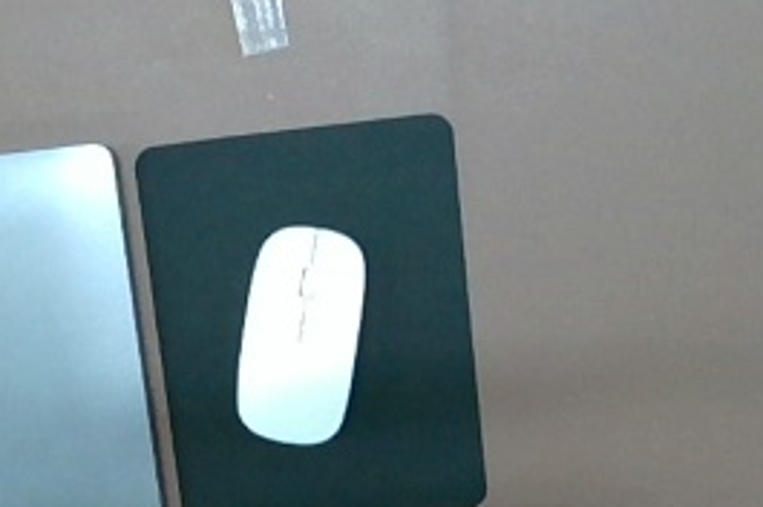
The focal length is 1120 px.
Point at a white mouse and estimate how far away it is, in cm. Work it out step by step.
Location: (300, 326)
Edge pixels: (284, 441), (316, 230)
Size in the image = sqrt((316 - 284)^2 + (441 - 230)^2) = 213 px
True size ≈ 11.2 cm
Depth = focal length * true size / size in the image = 1120 * 11.2 / 213 = 58.9 cm
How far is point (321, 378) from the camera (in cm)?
58.1
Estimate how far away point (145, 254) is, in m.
0.580
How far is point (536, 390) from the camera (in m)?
0.584
